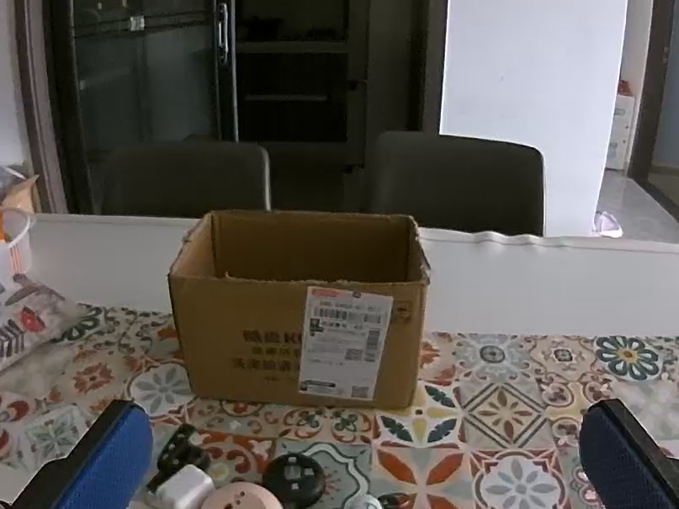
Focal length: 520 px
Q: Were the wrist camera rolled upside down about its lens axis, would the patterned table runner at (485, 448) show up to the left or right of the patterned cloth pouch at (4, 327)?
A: left
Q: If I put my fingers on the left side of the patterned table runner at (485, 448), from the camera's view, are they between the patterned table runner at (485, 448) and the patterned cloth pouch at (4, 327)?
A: yes
